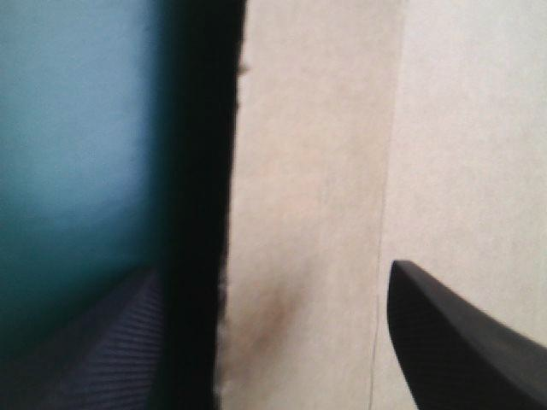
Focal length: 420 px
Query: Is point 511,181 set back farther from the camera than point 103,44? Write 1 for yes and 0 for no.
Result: 1
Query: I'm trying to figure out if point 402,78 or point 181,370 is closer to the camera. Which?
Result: point 181,370
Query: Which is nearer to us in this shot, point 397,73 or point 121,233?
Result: point 121,233
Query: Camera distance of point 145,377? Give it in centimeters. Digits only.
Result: 10.6
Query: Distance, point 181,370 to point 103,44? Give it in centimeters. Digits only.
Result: 9.9
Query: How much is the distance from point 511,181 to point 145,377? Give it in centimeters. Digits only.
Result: 21.8
